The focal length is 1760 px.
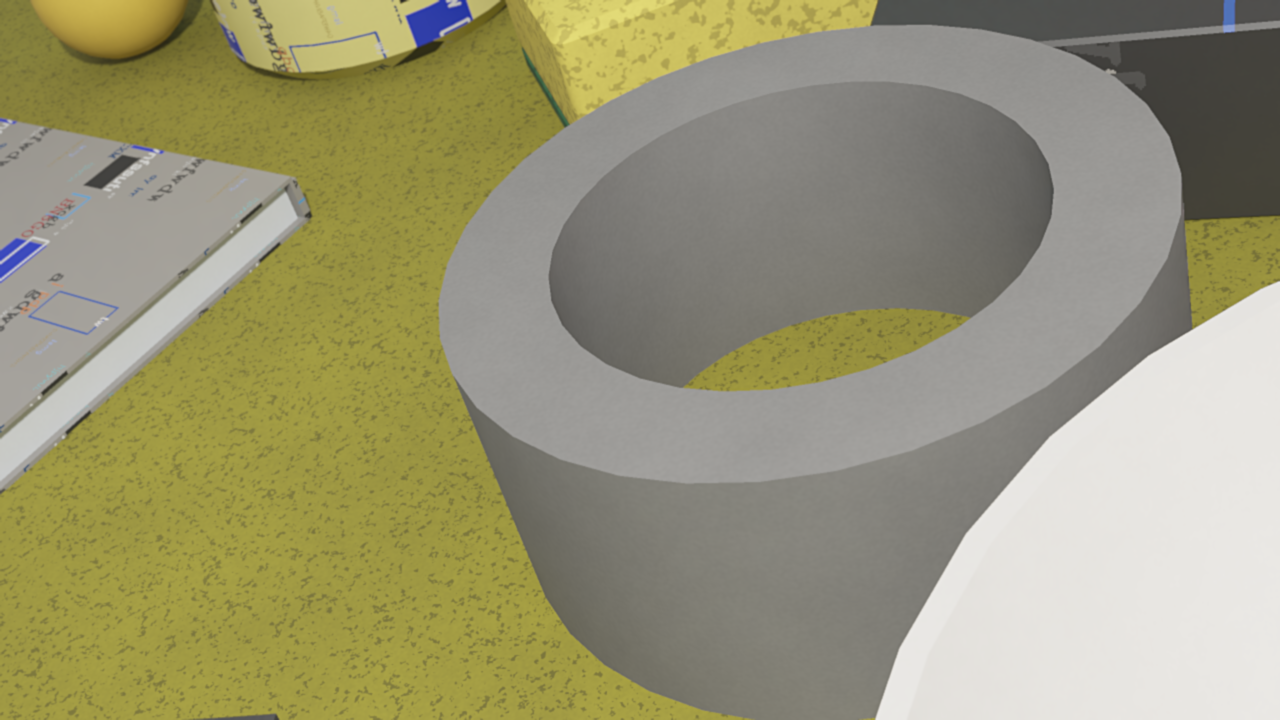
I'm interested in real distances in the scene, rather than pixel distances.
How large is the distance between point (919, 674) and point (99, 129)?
0.341 metres

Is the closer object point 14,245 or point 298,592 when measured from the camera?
point 298,592

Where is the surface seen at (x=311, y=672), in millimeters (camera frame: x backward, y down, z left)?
(-284, 50, 53)

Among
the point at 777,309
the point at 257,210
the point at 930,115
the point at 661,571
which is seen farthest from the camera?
the point at 257,210

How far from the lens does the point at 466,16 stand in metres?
0.436

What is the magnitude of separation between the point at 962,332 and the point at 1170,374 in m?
0.038

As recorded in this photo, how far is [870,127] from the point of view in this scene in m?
0.293

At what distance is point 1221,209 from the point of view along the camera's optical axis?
1.024 ft

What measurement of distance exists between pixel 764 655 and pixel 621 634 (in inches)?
0.95

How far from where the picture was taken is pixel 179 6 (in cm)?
47.5

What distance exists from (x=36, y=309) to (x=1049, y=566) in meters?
0.251

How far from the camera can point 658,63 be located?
362 millimetres

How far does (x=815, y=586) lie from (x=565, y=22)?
0.531ft

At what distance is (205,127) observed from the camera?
17.41 inches

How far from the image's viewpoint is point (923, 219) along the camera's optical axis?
30.2cm

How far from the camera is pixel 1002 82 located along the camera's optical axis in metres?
0.277

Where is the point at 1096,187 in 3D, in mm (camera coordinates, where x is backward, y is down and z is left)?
(-250, -24, -65)

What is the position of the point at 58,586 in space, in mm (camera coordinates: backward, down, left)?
(-317, 41, 105)

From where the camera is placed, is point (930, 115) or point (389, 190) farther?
point (389, 190)

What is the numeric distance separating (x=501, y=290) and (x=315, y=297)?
0.112m

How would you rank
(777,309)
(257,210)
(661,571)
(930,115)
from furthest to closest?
(257,210), (777,309), (930,115), (661,571)

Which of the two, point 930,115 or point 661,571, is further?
point 930,115

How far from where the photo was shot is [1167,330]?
240 mm
